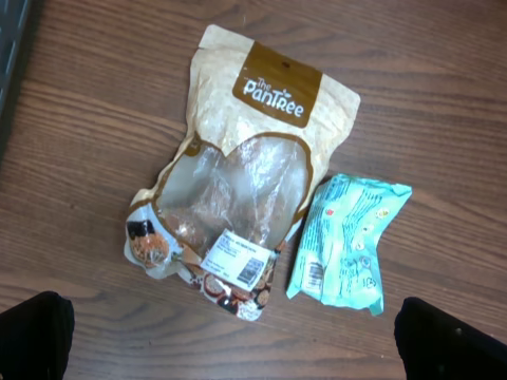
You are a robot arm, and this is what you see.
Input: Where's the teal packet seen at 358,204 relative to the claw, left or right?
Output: right
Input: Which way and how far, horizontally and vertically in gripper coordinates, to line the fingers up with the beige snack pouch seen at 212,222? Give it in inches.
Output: left: 0.6 in and down: 2.8 in
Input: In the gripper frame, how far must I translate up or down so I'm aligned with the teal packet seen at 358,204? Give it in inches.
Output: down: 2.5 in
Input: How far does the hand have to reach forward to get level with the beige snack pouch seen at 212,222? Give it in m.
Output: 0.164 m
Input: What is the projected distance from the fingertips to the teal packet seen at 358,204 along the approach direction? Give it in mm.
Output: 181 mm
